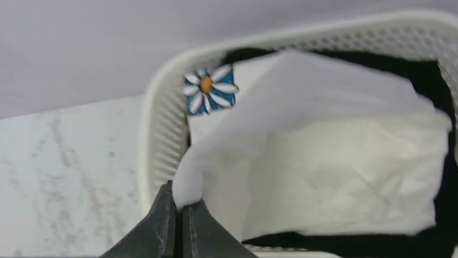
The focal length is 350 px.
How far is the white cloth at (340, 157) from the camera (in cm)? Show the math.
Real size ≈ 25.3 cm
Endpoints: (191, 132), (441, 175)
Size in the image = √((441 − 191)² + (175 − 132)²) = 254 px
Depth = focal length × real size ÷ size in the image = 350 × 25.3 ÷ 254 = 34.9 cm
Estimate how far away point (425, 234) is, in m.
0.30
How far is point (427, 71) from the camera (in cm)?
37.9
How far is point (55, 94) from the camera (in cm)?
53.1
